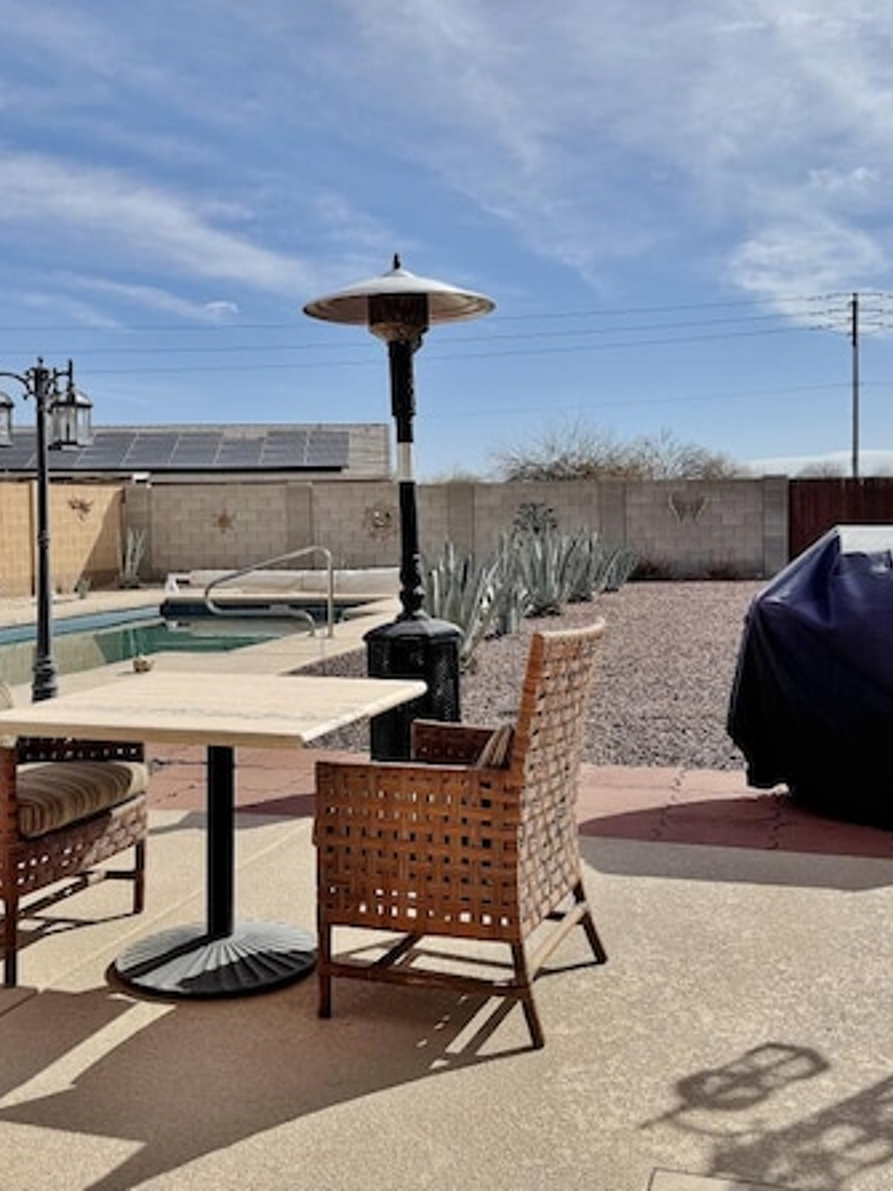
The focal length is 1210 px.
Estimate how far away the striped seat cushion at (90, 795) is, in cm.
369.5
